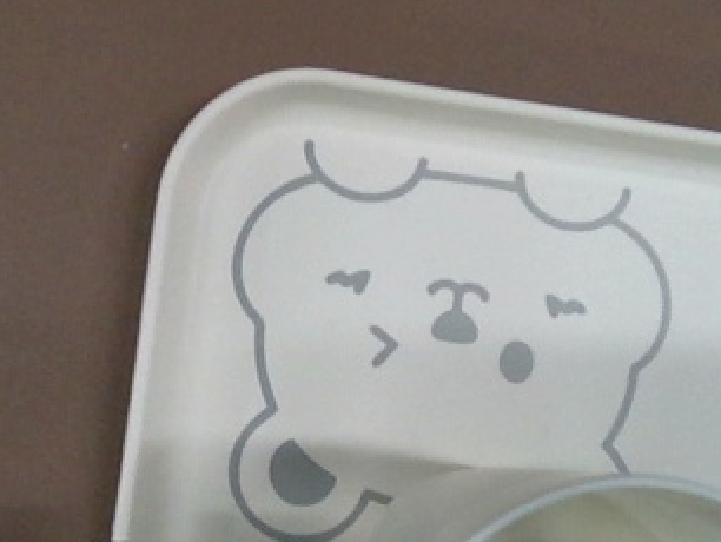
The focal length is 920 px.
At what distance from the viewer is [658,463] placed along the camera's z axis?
0.217 meters

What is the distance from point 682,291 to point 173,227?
12.1 cm

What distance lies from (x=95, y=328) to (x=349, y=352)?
0.188ft

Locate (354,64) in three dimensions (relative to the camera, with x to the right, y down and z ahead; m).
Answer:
(-0.002, -0.049, 0.217)

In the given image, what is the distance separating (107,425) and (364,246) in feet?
0.231

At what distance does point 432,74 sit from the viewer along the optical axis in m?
0.220

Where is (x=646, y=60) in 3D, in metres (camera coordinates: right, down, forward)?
(0.070, -0.052, 0.228)

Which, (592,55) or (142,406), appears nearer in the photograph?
(142,406)

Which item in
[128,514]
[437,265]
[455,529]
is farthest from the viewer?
[437,265]

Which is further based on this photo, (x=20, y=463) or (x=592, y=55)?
(x=592, y=55)

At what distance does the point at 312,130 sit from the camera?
0.688 feet

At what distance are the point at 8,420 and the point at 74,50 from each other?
8.5 cm

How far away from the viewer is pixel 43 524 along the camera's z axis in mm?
197

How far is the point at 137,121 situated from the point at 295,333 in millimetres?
61

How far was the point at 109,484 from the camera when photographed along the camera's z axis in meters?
0.200

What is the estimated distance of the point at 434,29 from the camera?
8.68 inches

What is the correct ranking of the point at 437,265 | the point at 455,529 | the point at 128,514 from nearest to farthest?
the point at 455,529 < the point at 128,514 < the point at 437,265

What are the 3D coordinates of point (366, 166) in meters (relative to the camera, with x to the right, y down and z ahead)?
(0.001, -0.024, 0.211)

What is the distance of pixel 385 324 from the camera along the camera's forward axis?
8.24 inches

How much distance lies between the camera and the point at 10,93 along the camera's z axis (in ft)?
0.669

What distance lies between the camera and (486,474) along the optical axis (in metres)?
0.201

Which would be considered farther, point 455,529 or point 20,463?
point 20,463

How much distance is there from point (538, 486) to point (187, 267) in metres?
0.088
